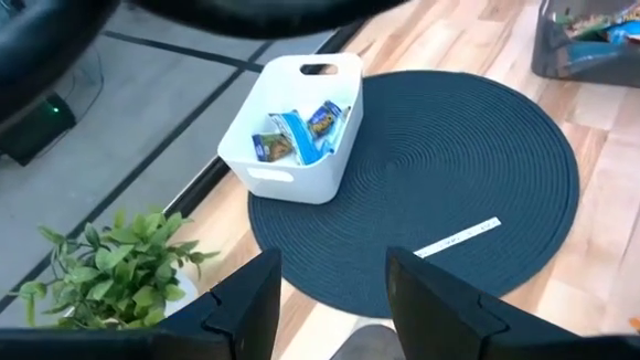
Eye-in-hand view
sideways offset of the thin white label strip from fingertips (m; count right as positive): +0.19
sideways offset of the small green potted plant from fingertips (m; use signs: + is right): -0.16
gripper advance to level with the small green potted plant (m): 0.15
